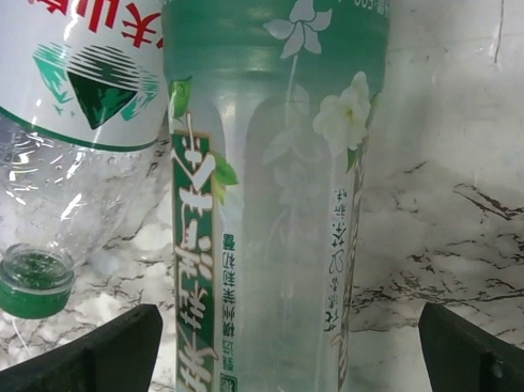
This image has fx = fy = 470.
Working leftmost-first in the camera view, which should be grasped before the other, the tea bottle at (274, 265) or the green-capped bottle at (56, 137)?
the green-capped bottle
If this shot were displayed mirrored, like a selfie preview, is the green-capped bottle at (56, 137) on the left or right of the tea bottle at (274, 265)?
right
